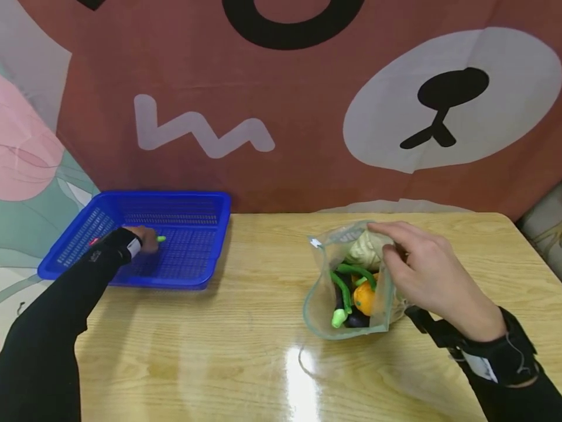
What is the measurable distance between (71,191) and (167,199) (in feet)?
0.681

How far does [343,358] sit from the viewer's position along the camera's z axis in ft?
1.587

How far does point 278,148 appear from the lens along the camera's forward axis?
1.801 ft

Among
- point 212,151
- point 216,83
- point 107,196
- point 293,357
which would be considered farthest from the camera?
point 107,196

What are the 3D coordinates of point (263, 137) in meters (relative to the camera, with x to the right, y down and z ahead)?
(-0.034, -0.156, 0.525)

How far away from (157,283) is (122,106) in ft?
1.266

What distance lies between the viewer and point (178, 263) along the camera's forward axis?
0.622 meters

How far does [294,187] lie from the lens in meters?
0.645

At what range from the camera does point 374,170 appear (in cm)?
60.3

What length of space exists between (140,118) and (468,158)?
0.659 metres

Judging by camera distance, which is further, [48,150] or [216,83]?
[48,150]

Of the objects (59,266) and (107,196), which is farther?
(107,196)

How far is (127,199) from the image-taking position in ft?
2.135

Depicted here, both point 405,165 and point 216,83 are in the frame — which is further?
point 405,165

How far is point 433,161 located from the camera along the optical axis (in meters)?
0.590

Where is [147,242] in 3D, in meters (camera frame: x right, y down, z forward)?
(-0.273, 0.071, 0.545)

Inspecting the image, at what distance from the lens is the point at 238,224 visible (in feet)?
2.348

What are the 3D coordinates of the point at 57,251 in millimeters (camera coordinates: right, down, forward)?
(-464, 94, 540)

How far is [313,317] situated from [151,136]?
0.486 metres

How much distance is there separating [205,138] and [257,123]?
0.113 m

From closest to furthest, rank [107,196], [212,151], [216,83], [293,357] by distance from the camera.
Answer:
[216,83], [293,357], [212,151], [107,196]

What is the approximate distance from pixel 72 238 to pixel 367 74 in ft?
2.233

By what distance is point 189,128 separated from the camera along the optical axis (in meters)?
0.525
